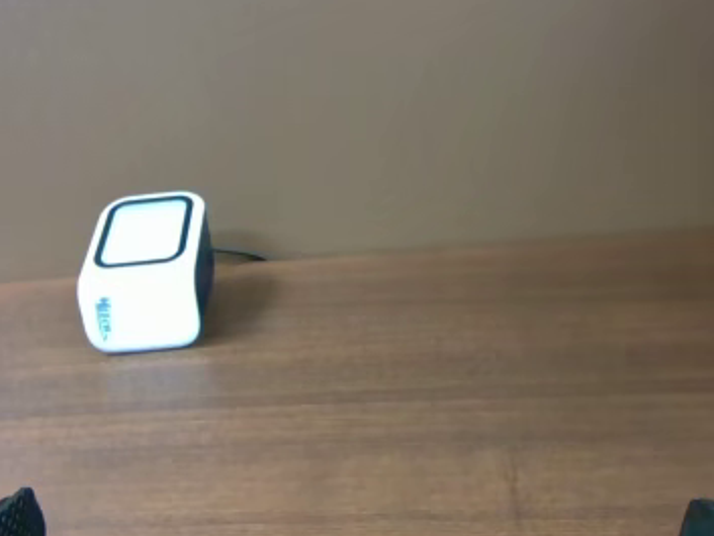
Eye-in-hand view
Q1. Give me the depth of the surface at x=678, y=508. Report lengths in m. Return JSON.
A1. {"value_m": 0.317}

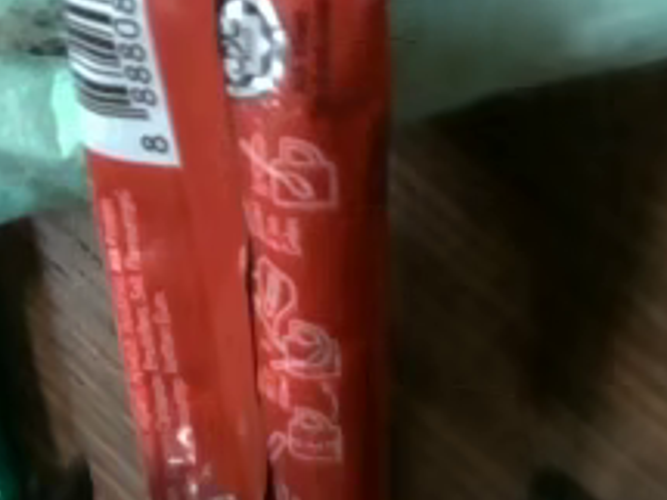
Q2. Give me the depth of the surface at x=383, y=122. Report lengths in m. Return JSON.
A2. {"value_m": 0.070}

